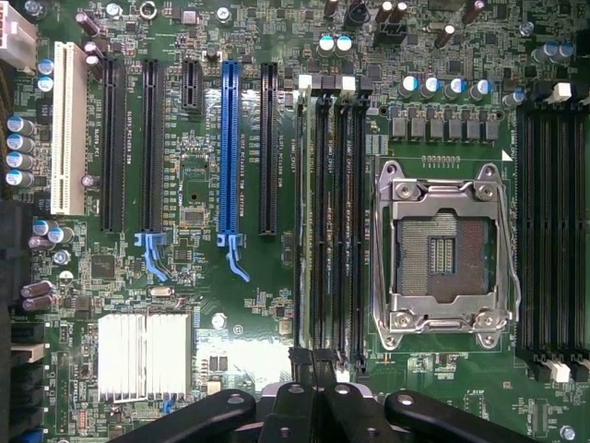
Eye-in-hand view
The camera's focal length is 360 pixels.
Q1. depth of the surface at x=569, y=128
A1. ~20.1 cm

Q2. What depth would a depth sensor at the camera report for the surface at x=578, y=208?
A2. ~20.3 cm

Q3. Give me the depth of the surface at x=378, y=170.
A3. ~19.6 cm

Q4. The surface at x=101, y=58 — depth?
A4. ~18.8 cm

